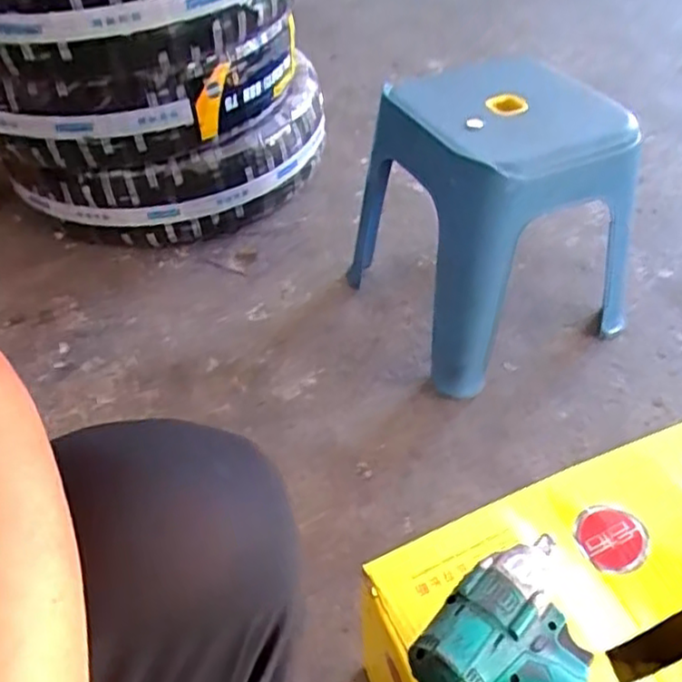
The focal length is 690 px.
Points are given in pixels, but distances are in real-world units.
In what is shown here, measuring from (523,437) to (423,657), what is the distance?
480 mm

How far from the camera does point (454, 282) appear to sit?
83.0cm

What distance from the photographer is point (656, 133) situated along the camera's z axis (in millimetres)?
1369

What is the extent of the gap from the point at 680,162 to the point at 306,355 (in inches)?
33.05

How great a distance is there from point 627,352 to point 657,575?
0.490 metres

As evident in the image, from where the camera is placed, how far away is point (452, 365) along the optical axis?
88.7cm

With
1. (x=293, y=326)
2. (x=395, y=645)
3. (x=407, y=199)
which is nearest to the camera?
(x=395, y=645)

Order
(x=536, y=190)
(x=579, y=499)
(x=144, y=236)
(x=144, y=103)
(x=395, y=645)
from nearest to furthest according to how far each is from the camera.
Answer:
1. (x=395, y=645)
2. (x=579, y=499)
3. (x=536, y=190)
4. (x=144, y=103)
5. (x=144, y=236)

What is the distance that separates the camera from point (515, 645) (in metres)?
0.440

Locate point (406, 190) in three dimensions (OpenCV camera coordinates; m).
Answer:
(0.124, -0.284, 1.298)

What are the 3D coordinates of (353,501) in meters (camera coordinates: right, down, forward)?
(0.014, 0.187, 0.796)

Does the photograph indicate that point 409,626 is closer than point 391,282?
Yes

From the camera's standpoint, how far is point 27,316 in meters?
1.089

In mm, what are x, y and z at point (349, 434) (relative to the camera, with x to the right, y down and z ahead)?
(11, 120, 873)

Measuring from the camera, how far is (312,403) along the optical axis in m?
0.921

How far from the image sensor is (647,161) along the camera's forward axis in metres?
1.282

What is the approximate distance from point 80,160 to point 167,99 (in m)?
0.265

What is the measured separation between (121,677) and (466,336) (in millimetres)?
676

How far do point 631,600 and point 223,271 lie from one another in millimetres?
763

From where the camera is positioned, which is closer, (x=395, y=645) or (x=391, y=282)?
(x=395, y=645)

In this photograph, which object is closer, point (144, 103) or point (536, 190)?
point (536, 190)

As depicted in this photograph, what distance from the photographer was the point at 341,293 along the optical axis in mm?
1049

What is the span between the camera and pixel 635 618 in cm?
52.1
